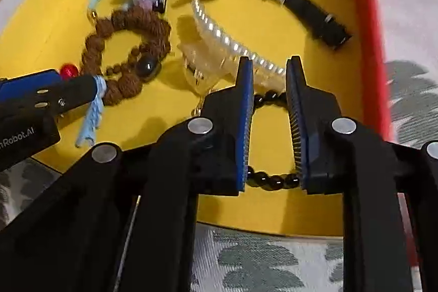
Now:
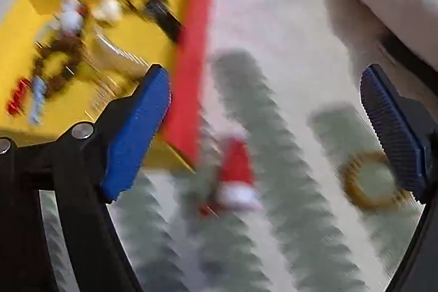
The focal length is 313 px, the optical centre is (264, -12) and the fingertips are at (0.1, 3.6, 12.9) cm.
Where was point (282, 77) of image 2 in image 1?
out of view
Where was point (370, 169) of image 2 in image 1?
out of view
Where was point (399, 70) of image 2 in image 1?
out of view
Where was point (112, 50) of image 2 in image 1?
[222, 42]
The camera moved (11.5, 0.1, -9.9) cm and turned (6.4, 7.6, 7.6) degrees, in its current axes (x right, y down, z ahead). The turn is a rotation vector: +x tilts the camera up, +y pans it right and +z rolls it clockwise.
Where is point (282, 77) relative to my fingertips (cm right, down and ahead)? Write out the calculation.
Same point in image 1: out of view, so can't triangulate
Estimated depth ≈ 29.4 cm
Right of the camera = (x − centre x) × depth / focal length = (282 − 264) × 29.4 / 313 = 1.7 cm
Down from the camera = (y − centre y) × depth / focal length = (77 − (-12)) × 29.4 / 313 = 8.4 cm
Offset = (right, down, depth) − fingertips = (1.7, 8.4, 29.4) − (0.1, 3.6, 12.9) = (1.6, 4.8, 16.5) cm
Would closing now pinch that exact spot? no
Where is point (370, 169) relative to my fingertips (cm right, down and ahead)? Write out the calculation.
Same point in image 1: out of view, so can't triangulate
Estimated depth ≈ 21.5 cm
Right of the camera ≈ 8.7 cm
Down from the camera ≈ 14.8 cm
Offset = (right, down, depth) − fingertips = (8.7, 14.8, 21.5) − (0.1, 3.6, 12.9) = (8.6, 11.2, 8.6) cm
Would closing now pinch that exact spot? no
